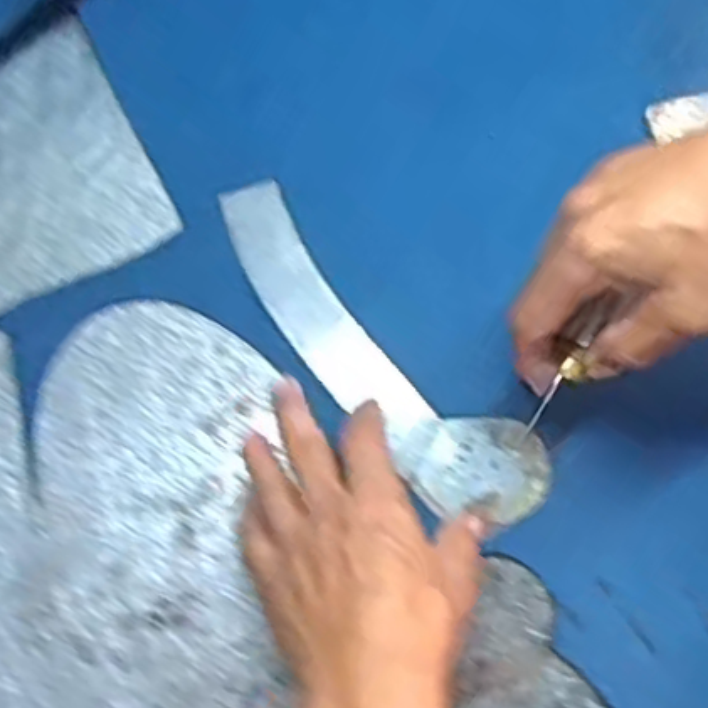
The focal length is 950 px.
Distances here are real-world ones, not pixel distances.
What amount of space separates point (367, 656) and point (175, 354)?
210mm

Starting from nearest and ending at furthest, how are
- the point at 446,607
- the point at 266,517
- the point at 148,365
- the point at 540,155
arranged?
1. the point at 446,607
2. the point at 266,517
3. the point at 148,365
4. the point at 540,155

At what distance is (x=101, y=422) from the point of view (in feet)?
1.60

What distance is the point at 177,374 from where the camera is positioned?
0.49 meters

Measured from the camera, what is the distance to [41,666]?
45.4 cm

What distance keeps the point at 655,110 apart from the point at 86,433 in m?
0.34

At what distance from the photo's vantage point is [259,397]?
0.48 m

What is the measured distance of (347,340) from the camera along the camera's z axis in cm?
48.6

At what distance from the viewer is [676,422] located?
1.503ft

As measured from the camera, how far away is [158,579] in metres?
0.46

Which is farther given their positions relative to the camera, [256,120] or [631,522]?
[256,120]

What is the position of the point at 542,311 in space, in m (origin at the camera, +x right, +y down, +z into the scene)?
(0.078, -0.017, 0.395)

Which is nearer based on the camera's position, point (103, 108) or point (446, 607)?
point (446, 607)

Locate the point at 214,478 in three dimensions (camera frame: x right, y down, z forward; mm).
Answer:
(-70, 62, 476)

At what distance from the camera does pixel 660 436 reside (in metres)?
0.46

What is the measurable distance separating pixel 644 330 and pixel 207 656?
25.1 cm

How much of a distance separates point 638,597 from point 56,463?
0.29 metres

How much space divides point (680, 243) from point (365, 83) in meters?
0.28

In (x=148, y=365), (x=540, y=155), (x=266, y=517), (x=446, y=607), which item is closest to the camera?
(x=446, y=607)

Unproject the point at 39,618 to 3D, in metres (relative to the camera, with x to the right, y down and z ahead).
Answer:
(-0.151, 0.127, 0.460)

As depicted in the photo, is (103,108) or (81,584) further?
(103,108)

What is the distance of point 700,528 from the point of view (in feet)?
1.48

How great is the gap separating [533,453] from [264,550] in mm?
140
